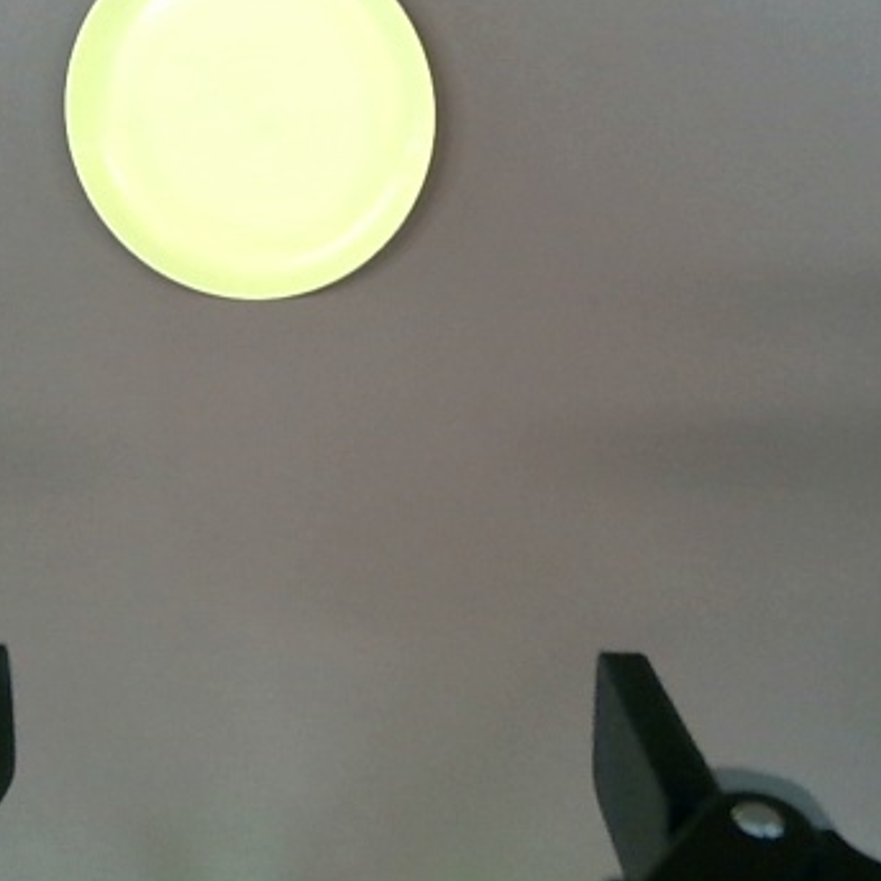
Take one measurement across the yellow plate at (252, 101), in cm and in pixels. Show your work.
Actual size ≈ 18.4 cm
Opposite edges: (67, 111), (434, 111)
Size in pixels = 434 − 67 = 367 px
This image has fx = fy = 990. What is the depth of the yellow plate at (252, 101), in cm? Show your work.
Depth = focal length × actual size / size in pixels = 990 × 18.4 / 367 = 49.6 cm
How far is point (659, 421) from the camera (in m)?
0.534
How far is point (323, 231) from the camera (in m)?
0.514
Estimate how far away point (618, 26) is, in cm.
48.7
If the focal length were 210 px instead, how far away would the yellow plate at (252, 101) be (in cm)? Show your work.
Depth = focal length × actual size / size in pixels = 210 × 18.4 / 367 = 10.5 cm
